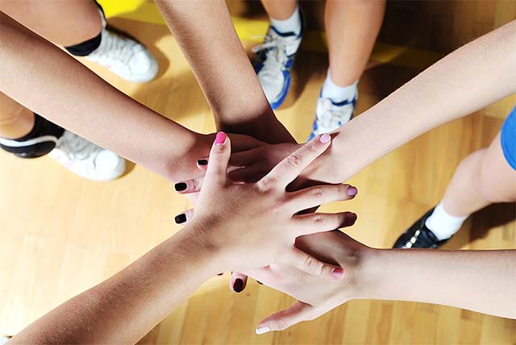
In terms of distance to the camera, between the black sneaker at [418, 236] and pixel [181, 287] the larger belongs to the black sneaker at [418, 236].
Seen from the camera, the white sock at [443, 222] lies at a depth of 1.9 m.
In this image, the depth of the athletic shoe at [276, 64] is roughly 2.1 m.
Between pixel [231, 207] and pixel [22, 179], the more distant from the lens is pixel [22, 179].
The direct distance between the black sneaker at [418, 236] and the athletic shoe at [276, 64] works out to 0.6 m.
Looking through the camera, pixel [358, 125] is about 1.6 m away.
